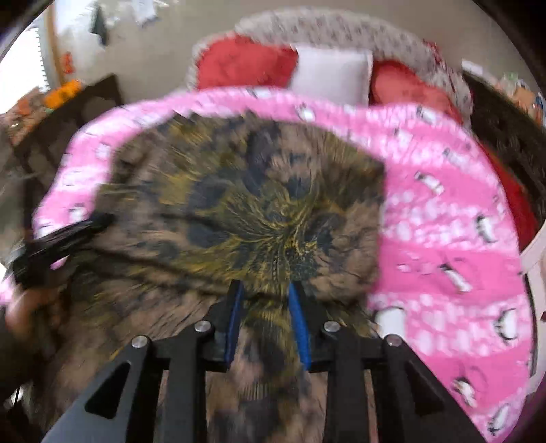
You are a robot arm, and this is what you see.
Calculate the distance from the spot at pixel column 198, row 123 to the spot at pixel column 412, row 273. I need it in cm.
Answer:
33.1 cm
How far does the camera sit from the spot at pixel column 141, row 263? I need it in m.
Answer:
0.190 m
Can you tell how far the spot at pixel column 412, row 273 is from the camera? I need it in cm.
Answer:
17.2 cm
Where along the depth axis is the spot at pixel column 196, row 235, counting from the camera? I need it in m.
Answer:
0.196 m
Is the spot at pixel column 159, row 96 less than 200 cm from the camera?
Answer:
Yes
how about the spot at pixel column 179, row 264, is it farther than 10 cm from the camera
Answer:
Yes
